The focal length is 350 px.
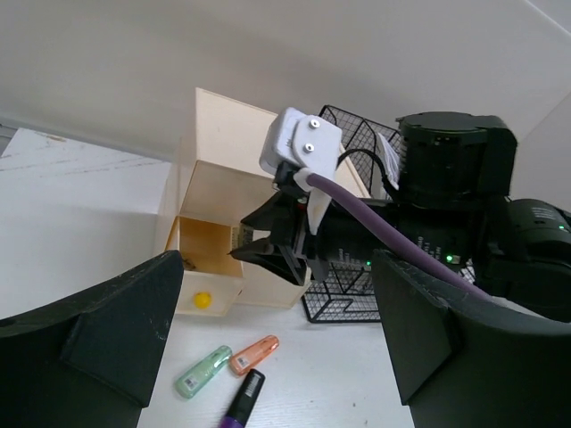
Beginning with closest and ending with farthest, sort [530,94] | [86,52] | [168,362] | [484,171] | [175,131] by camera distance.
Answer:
[484,171]
[168,362]
[86,52]
[175,131]
[530,94]

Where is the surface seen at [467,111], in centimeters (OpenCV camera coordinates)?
(42.2, -25.3, 81.6)

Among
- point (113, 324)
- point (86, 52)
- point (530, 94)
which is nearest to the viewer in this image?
point (113, 324)

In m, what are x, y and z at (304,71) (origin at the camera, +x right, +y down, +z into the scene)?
(0.032, -0.285, 0.673)

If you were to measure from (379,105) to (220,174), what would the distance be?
0.519 meters

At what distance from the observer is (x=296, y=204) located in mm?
269

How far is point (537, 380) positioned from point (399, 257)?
0.077m

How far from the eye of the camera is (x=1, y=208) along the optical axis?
1.575ft

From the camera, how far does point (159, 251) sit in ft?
1.544

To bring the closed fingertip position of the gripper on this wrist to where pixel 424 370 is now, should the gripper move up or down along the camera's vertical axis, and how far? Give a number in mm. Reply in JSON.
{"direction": "down", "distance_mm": 24}

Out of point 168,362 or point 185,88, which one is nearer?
point 168,362

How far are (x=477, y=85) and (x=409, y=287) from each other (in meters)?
0.838

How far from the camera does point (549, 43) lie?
0.736 meters

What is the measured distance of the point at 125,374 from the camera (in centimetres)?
9.9

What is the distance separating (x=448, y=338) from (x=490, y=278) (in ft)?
0.588

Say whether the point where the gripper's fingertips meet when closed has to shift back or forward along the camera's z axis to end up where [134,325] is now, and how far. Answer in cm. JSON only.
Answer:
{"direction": "back", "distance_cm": 4.4}

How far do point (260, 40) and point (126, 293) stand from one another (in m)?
0.619

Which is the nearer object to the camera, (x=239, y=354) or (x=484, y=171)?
(x=484, y=171)

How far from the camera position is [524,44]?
725 millimetres

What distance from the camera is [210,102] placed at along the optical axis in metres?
0.450

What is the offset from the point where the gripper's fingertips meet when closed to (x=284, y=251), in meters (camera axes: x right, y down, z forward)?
(0.003, 0.008, 0.111)

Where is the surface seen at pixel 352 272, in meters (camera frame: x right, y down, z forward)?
(0.128, 0.106, 0.692)

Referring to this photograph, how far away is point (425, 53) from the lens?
696 mm

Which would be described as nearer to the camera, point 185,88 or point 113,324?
point 113,324

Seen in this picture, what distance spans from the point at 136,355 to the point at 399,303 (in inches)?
3.30

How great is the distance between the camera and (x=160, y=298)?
125mm

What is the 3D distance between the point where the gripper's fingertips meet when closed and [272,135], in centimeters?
9.5
